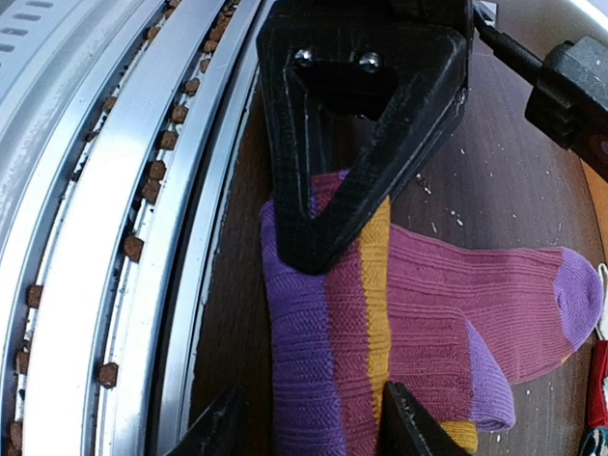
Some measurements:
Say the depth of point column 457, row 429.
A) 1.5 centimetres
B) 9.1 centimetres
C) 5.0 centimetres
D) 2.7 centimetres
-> B
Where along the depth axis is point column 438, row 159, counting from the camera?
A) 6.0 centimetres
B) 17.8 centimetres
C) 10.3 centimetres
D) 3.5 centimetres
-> B
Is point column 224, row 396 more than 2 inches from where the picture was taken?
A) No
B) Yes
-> B
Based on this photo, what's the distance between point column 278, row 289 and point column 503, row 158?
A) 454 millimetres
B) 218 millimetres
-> B
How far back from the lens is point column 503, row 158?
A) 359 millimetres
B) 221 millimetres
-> B
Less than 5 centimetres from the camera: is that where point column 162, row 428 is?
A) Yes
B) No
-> B
